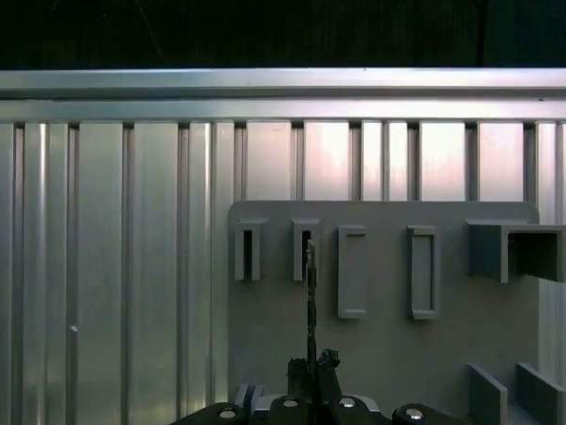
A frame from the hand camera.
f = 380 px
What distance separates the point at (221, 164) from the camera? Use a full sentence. The estimated depth of the point at (221, 164) from the camera is 0.261 m.
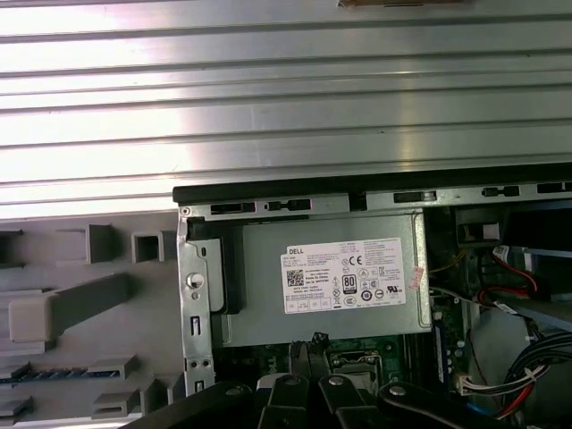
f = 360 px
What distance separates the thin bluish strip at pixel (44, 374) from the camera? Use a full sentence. The estimated depth of the thin bluish strip at pixel (44, 374) from the camera is 0.355 m.
